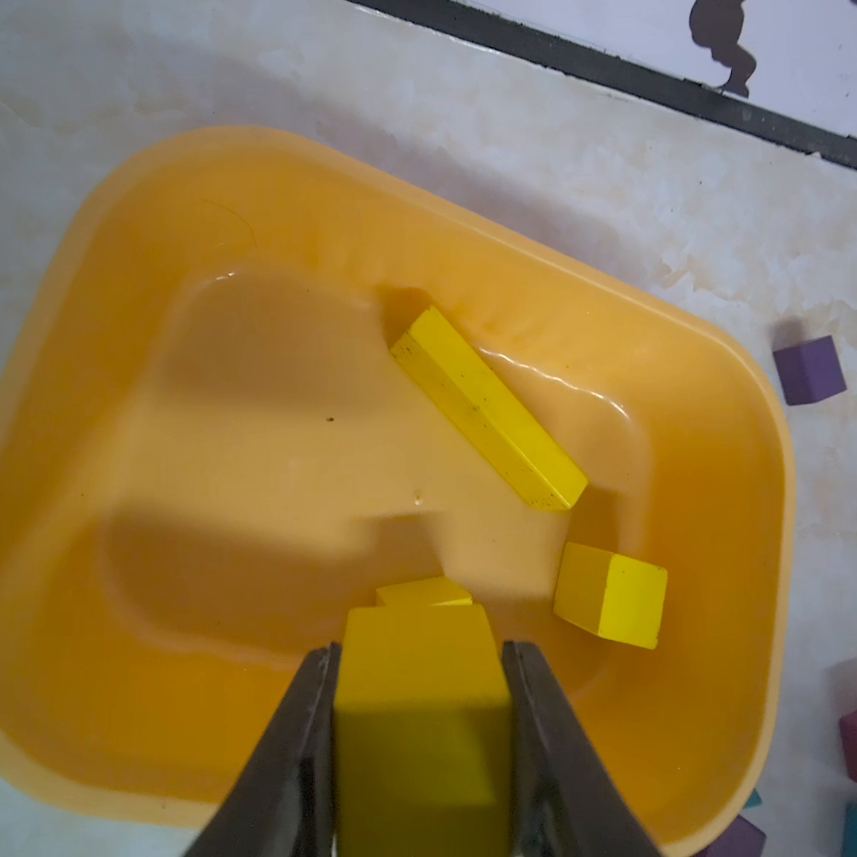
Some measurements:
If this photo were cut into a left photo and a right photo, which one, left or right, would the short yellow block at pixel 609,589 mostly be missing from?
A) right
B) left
B)
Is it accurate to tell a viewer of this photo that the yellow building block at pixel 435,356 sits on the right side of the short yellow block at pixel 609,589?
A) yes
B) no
B)
